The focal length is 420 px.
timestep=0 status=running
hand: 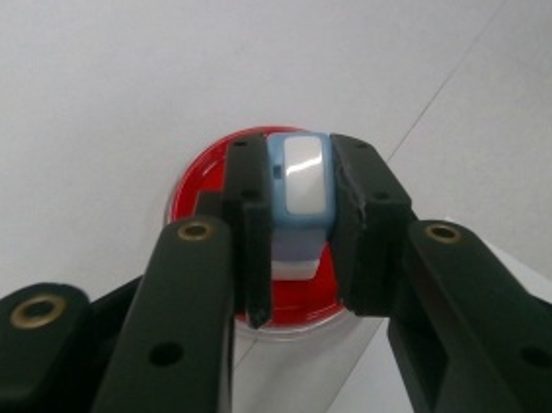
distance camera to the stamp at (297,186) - 4.0 inches.
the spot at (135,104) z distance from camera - 7.2 inches.
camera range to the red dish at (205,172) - 6.1 inches.
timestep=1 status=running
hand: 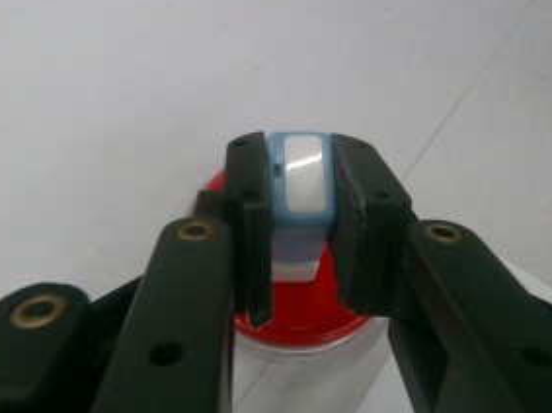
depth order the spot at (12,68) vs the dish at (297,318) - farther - The spot at (12,68).
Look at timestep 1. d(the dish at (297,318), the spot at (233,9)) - 6.6 inches.
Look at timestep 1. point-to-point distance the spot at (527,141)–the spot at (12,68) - 9.5 inches.
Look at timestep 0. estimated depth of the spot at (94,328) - 2.6 inches.
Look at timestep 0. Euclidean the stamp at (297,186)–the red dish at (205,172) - 2.4 inches.
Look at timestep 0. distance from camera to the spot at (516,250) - 6.5 inches.
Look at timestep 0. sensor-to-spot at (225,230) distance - 3.2 inches.
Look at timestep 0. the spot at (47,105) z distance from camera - 7.0 inches.
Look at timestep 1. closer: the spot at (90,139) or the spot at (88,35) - The spot at (90,139).
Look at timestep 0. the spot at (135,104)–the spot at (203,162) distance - 2.1 inches.
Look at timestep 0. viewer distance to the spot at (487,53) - 8.3 inches.
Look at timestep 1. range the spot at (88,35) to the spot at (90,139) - 2.6 inches.
